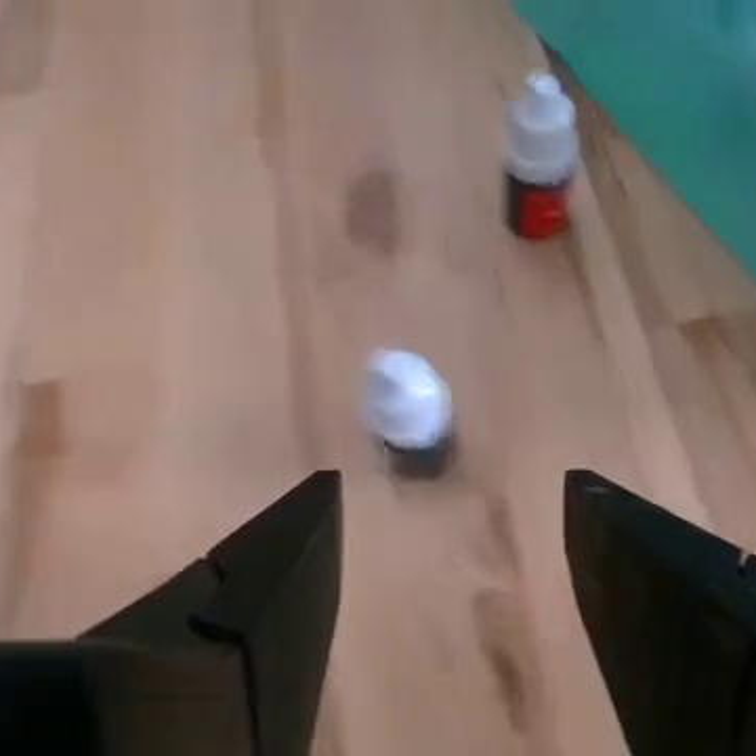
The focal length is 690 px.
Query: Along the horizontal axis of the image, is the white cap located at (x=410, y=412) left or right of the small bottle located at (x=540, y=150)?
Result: left
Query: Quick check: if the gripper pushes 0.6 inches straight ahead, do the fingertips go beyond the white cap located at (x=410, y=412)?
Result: No
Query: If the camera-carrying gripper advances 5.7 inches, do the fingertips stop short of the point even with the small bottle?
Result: No
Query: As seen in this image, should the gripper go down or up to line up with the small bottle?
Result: up
